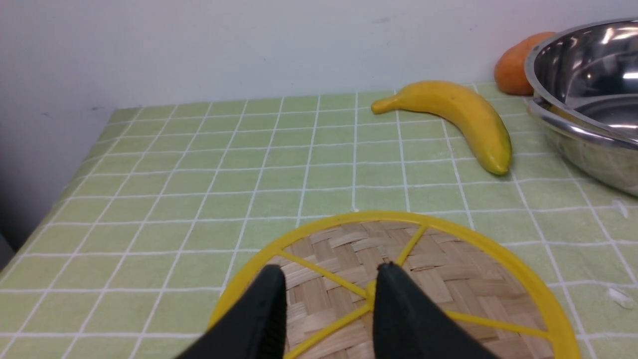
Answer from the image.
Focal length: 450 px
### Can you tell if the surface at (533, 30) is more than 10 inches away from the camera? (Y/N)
Y

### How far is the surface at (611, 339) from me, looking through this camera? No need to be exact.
Relative to the camera, the surface at (611, 339) sits at a depth of 0.27 metres.

